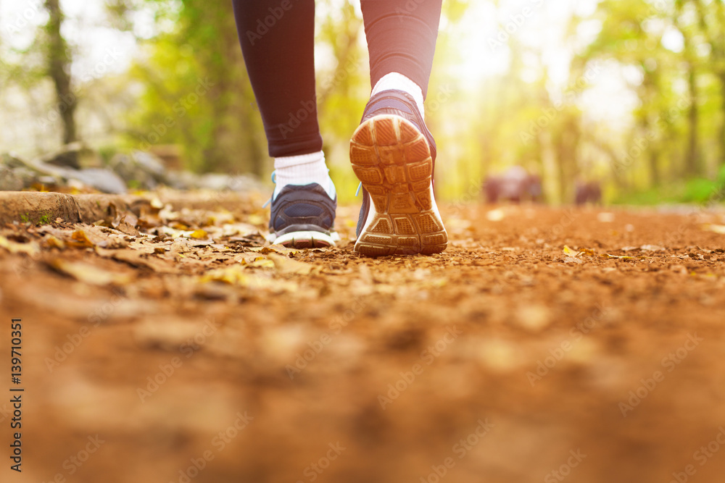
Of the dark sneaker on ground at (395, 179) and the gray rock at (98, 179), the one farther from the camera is the gray rock.
